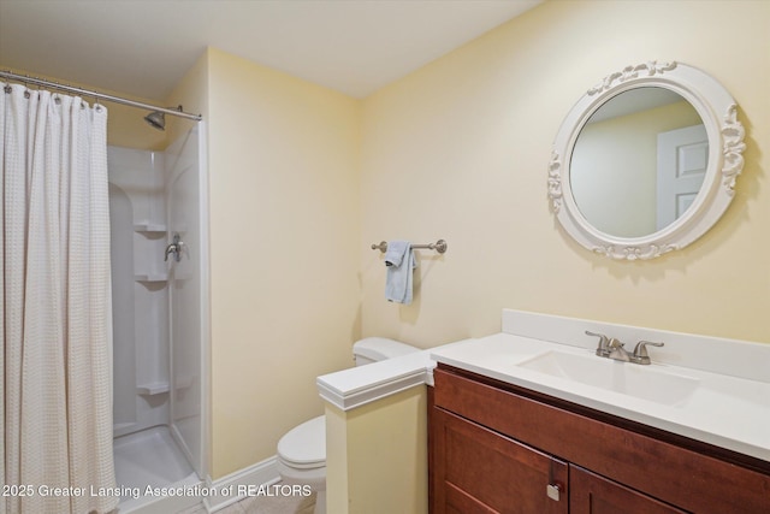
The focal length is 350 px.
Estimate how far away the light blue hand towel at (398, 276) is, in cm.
201.2
